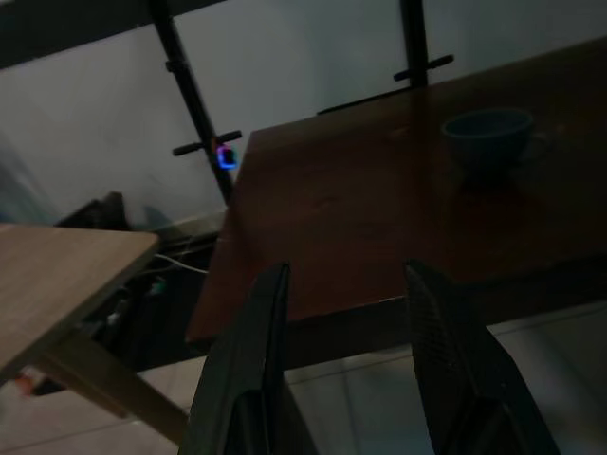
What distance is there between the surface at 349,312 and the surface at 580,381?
roughly 33 inches

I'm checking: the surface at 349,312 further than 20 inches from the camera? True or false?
false

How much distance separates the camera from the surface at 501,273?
roughly 11 inches

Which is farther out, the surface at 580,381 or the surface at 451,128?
the surface at 580,381

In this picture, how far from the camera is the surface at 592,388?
roughly 32 inches

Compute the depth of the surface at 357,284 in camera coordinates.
roughly 12 inches

